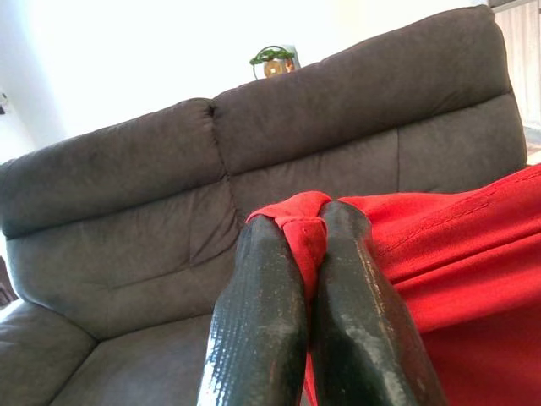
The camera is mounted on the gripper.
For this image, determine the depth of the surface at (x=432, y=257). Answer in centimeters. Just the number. 8.7
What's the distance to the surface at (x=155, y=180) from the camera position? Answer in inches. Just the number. 34.4
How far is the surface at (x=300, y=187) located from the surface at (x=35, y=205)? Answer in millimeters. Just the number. 701
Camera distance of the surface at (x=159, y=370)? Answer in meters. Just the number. 0.706
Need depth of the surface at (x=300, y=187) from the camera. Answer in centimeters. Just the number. 82.6
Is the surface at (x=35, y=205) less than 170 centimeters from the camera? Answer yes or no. yes
